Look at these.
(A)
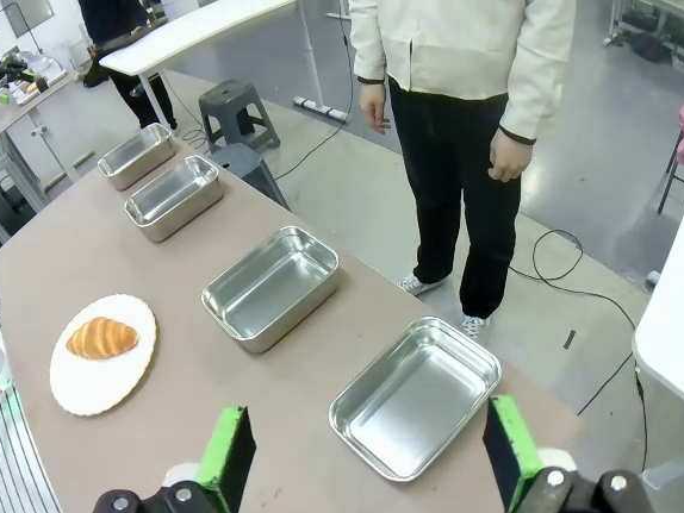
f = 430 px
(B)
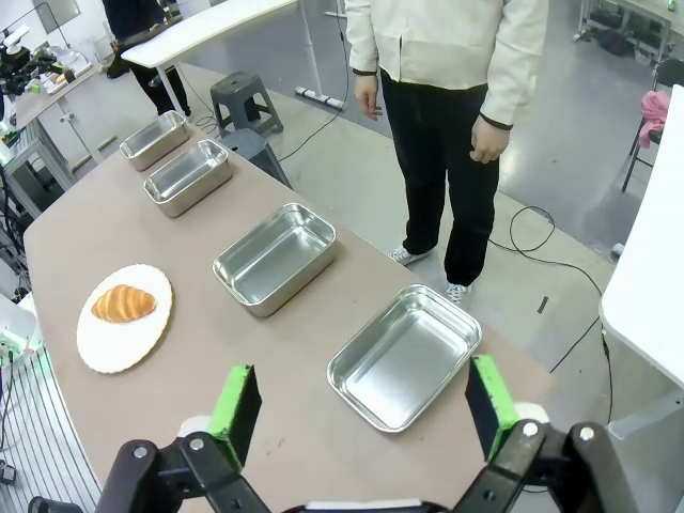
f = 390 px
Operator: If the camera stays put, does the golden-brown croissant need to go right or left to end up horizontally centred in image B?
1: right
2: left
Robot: 1: right
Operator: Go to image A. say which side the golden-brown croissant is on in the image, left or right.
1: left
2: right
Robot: 1: left
